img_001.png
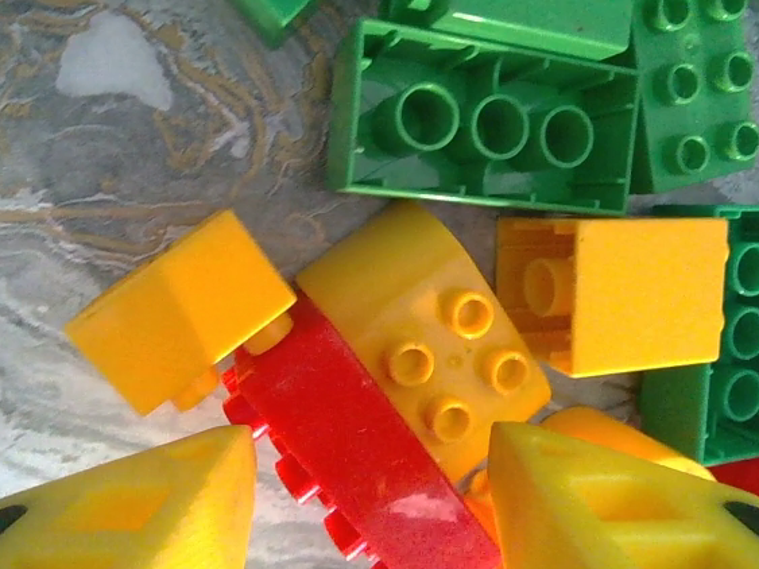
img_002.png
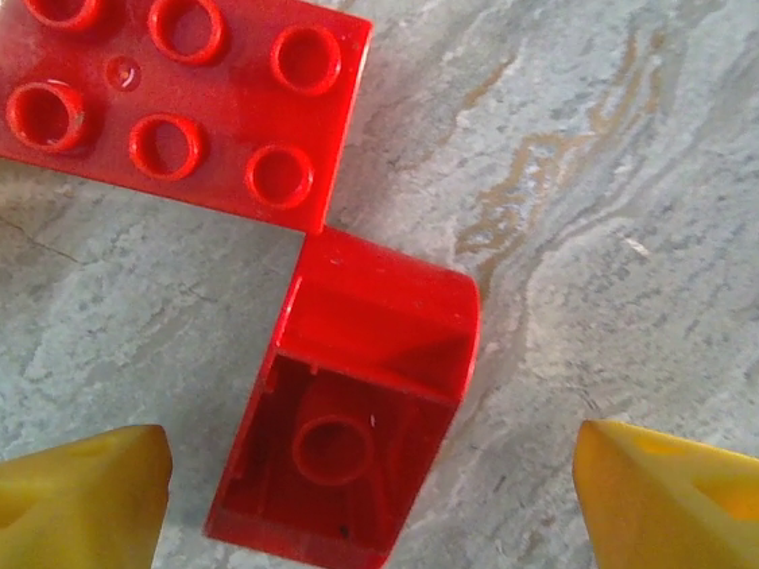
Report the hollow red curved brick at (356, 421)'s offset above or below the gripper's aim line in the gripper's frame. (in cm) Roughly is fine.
1 centimeter up
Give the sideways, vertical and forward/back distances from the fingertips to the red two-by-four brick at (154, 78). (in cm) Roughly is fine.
3 centimeters to the left, 6 centimeters up, 1 centimeter forward
